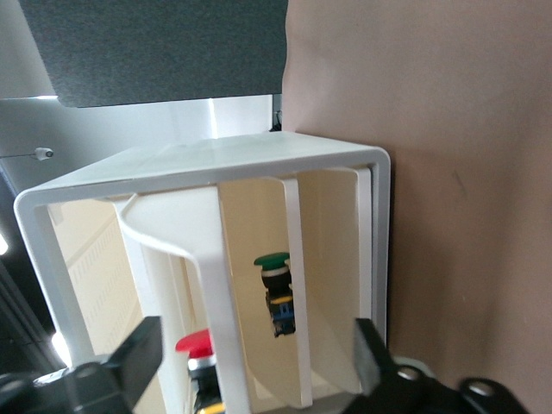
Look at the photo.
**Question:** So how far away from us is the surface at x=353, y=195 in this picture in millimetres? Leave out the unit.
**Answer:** 318

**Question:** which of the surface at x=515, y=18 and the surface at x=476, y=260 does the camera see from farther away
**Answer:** surface at x=476, y=260

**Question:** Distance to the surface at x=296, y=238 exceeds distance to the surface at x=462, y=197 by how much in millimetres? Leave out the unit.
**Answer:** 82

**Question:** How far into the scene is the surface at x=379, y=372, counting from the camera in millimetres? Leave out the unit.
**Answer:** 115

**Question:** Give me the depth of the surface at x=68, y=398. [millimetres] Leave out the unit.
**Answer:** 95

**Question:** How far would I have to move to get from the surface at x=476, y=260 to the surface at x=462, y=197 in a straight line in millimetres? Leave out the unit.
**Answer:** 40

